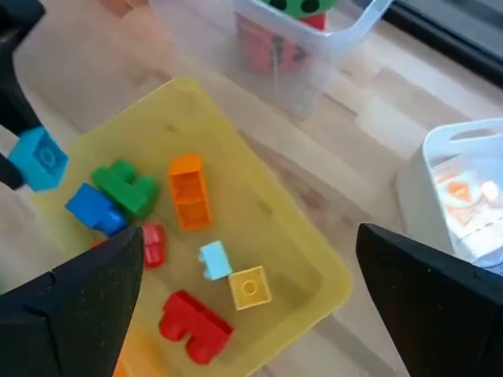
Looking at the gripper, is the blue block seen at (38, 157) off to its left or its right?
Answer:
Left.
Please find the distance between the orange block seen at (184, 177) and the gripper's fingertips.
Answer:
22.8 cm.
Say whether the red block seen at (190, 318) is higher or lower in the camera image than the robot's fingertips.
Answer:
Lower.
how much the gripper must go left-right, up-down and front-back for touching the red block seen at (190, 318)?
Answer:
4.2 cm left, 15.8 cm down, 14.4 cm forward.
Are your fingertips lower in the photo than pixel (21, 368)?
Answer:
No.
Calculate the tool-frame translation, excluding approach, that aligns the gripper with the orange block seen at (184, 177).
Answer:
5.0 cm left, 5.2 cm down.
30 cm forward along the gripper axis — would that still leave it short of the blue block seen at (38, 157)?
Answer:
No.
